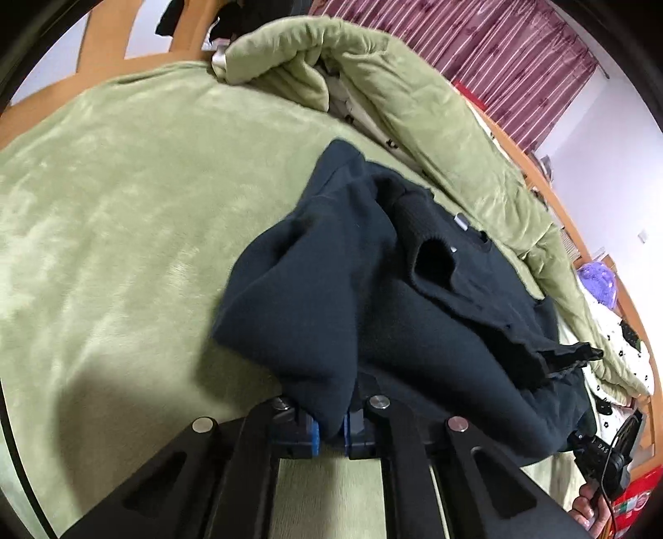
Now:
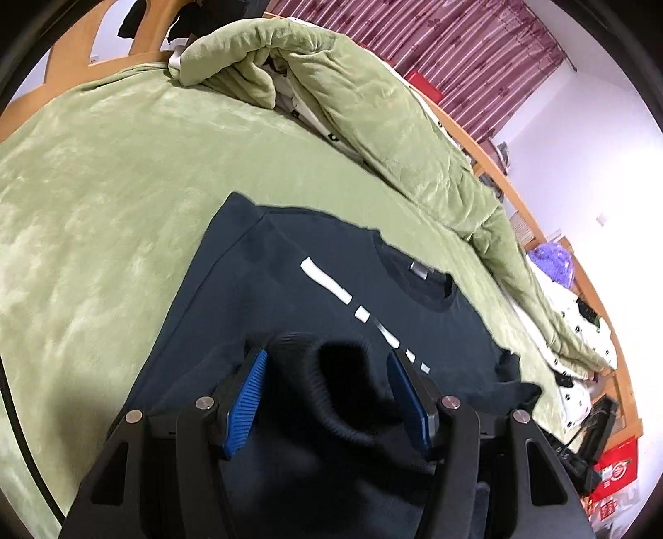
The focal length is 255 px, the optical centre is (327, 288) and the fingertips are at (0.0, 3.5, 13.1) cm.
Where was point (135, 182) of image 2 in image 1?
[177, 174]
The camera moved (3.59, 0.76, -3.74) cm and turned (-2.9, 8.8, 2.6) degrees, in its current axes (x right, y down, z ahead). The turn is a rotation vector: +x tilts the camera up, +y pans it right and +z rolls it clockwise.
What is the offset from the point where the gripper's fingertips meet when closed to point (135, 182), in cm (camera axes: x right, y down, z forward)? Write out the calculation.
In image 1: (177, 174)
Lens distortion: too large to triangulate
Depth ≈ 18.8 cm
Right of the camera ≈ -19.6 cm
Down from the camera ≈ -10.8 cm
Offset = (right, down, depth) - fingertips = (-19.6, -10.8, 18.8) - (0.0, 3.5, 13.1) = (-19.6, -14.3, 5.7) cm
Between the fingers? no
